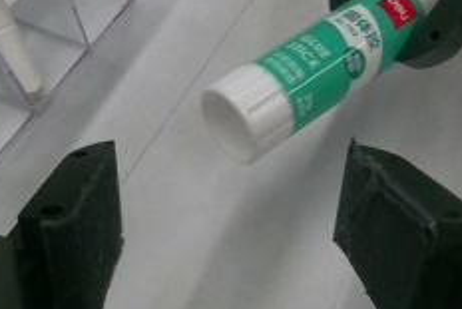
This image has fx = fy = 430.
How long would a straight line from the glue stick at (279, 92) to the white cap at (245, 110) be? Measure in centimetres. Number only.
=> 1.1
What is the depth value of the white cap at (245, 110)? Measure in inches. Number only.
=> 4.4
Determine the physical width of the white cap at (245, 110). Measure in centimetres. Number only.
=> 2.2
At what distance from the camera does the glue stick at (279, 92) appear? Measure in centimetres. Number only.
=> 11.6
